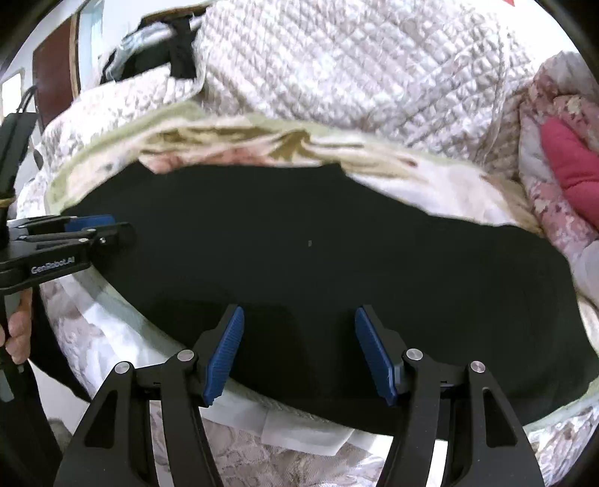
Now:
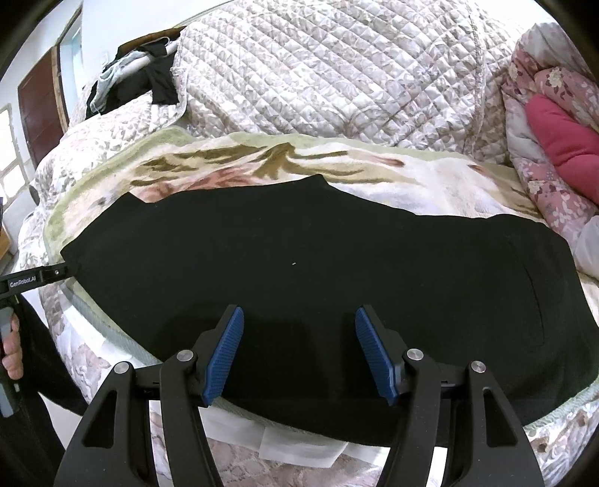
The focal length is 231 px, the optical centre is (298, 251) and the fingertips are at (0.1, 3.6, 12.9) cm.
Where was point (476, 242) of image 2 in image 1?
[483, 249]
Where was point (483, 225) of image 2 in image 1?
[491, 233]
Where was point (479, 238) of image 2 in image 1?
[486, 245]
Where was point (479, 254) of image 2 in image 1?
[485, 259]
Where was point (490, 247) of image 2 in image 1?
[495, 254]
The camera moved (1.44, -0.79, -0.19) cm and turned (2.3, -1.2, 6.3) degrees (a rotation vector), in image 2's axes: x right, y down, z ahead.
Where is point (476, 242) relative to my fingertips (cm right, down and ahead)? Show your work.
Match in image 1: (483, 249)
Lens distortion: too large to triangulate
Depth ≈ 15.0 cm
Right of the camera ≈ 14.9 cm
Down from the camera ≈ -0.8 cm
Offset = (right, down, depth) - fingertips = (14.9, -0.8, 15.0) - (0.1, 3.6, 12.9) = (14.8, -4.4, 2.1) cm
If I closed now, would that point be between the fingertips? no
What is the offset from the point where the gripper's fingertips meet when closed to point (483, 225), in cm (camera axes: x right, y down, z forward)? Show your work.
Match in image 1: (491, 233)
Lens distortion: too large to triangulate
Depth ≈ 16.0 cm
Right of the camera ≈ 17.1 cm
Down from the camera ≈ -2.3 cm
Offset = (right, down, depth) - fingertips = (17.1, -2.3, 16.0) - (0.1, 3.6, 12.9) = (17.0, -5.9, 3.1) cm
If I closed now, would that point be between the fingertips? no
